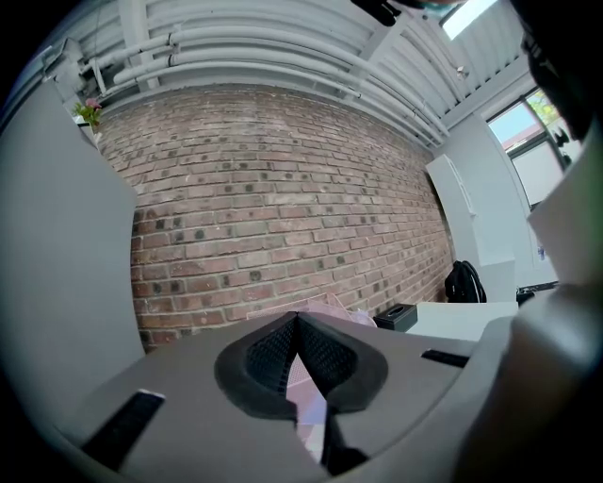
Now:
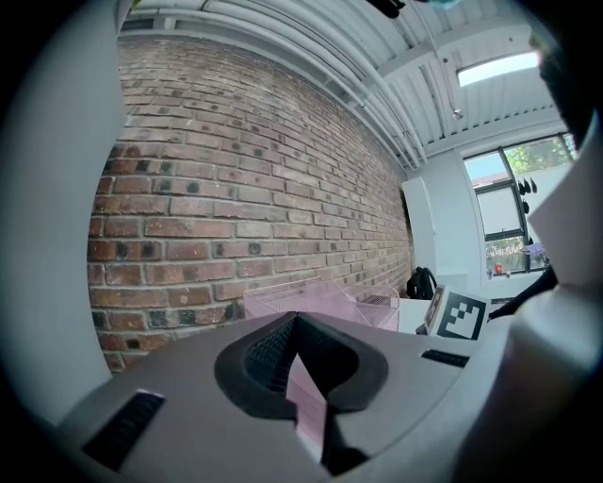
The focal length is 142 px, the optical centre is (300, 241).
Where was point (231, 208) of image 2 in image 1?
[231, 244]
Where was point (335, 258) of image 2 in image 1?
[344, 272]
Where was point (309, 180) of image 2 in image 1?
[304, 198]
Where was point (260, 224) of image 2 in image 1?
[258, 253]
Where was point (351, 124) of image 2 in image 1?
[352, 120]
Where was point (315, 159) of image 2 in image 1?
[309, 174]
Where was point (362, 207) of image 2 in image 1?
[375, 208]
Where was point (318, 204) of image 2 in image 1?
[318, 220]
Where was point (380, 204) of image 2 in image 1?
[399, 197]
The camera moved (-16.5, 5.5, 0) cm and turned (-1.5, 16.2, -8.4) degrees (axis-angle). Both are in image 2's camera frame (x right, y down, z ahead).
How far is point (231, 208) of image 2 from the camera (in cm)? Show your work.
Match in image 1: (231, 244)
Lens distortion: small
Corrected for the turn = (231, 244) rotated by (1.5, -16.2, 8.4) degrees = (172, 225)
Parallax in x = 172 - 231 = -59 px
Pixels from centre = 172 - 300 = -128 px
Depth = (focal length * move right - pixels from centre * move ahead) / parallax = (142 * (-16.5) - (-128) * 0) / (-59) = (-2343 - 0) / (-59) = -2343 / (-59) = 39.7 cm
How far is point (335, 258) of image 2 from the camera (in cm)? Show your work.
Match in image 1: (344, 272)
Lens distortion: small
Corrected for the turn = (344, 272) rotated by (1.5, -16.2, 8.4) degrees = (298, 270)
Parallax in x = 298 - 335 = -37 px
Pixels from centre = 298 - 300 = -2 px
Depth = (focal length * move right - pixels from centre * move ahead) / parallax = (142 * (-16.5) - (-2) * 0) / (-37) = (-2343 - 0) / (-37) = -2343 / (-37) = 63.3 cm
